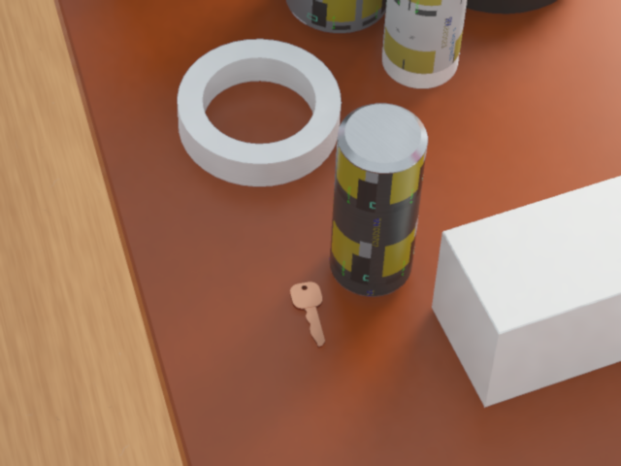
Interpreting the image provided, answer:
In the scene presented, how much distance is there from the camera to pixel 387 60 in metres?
1.35

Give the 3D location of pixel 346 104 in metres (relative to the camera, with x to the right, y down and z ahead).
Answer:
(0.025, -0.088, 1.344)

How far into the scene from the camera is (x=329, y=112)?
4.292ft

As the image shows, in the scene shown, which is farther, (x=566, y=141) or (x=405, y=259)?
(x=566, y=141)

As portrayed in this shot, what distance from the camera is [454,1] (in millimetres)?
1293

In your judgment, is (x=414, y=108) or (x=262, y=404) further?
(x=414, y=108)

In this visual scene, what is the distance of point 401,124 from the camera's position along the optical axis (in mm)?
1160

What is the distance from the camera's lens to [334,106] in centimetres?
131.1

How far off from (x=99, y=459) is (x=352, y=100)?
98.1cm

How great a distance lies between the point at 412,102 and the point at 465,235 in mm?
193

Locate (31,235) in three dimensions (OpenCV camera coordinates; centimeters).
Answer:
(-34.2, 0.3, 241.0)

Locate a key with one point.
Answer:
(310, 305)

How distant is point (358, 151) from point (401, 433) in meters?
0.18

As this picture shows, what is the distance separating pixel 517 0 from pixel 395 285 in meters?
0.26

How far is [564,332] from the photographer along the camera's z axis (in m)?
1.17

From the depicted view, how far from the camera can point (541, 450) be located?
3.889ft

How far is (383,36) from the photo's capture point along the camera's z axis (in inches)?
54.44

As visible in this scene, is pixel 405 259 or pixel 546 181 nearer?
pixel 405 259
